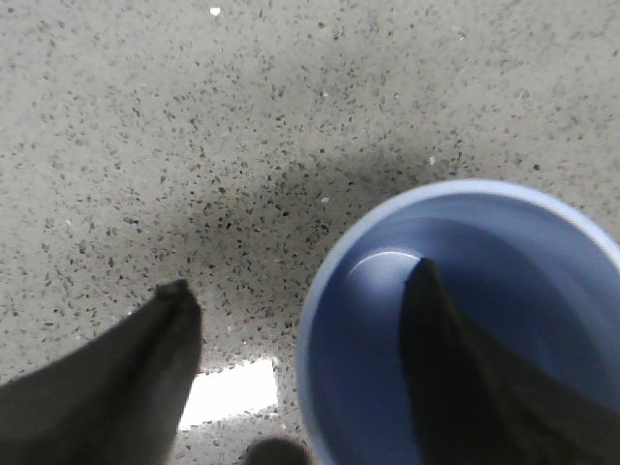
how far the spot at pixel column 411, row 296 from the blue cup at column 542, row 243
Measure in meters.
0.036m
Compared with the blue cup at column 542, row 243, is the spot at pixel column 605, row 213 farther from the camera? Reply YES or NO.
YES
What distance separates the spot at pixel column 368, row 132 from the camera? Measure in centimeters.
21.5cm
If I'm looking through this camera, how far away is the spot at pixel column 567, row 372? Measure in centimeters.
12.7cm
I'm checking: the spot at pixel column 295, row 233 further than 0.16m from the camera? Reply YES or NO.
YES
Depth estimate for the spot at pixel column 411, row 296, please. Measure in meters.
0.121m
